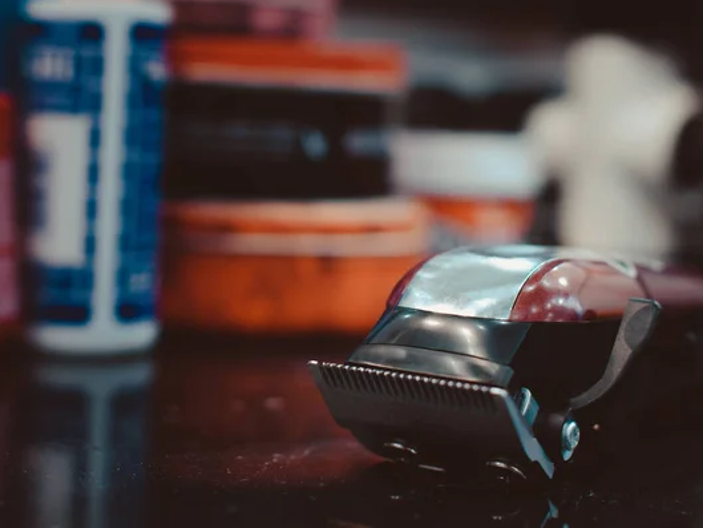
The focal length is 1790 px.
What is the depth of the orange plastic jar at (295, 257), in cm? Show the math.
Edges: (163, 253), (427, 253)
Real size ≈ 9.1 cm
Apparent size = 427 - 163 = 264 px
Distance from the camera = focal length × real size / apparent size = 1790 × 9.1 / 264 = 61.7 cm
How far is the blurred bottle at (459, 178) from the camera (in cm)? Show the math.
Edges: (441, 86), (441, 250)
Real size ≈ 8.1 cm
Apparent size = 250 - 86 = 164 px
Distance from the camera = focal length × real size / apparent size = 1790 × 8.1 / 164 = 88.4 cm
